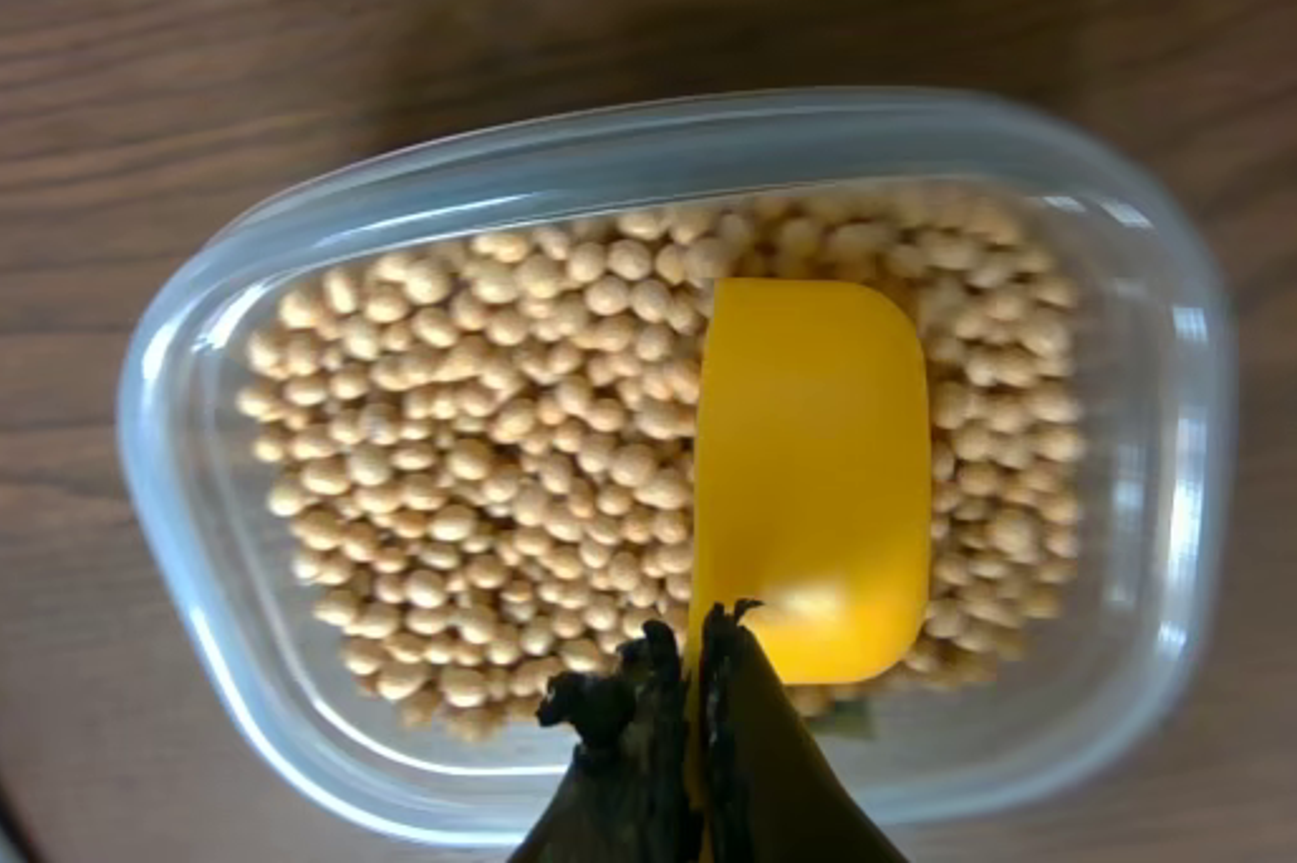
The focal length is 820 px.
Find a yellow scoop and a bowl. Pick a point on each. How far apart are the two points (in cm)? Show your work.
Yellow scoop: at (811, 420), depth ≈ 11.7 cm
Bowl: at (972, 750), depth ≈ 14.2 cm
Gap in the image plane ≈ 6.7 cm
Depth gap = 14.2 - 11.7 = 2.5 cm
Distance = √(gap in the image plane² + depth gap²) = √(6.7² + 2.5²) = 7.2 cm
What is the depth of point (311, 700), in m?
0.147
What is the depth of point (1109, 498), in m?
0.131
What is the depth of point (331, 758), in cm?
14.6
